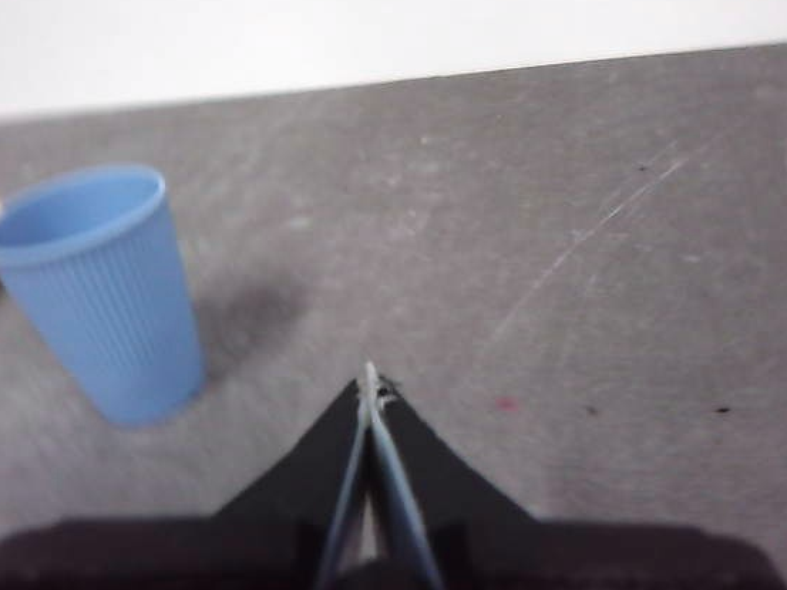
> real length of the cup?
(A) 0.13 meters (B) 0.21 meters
A
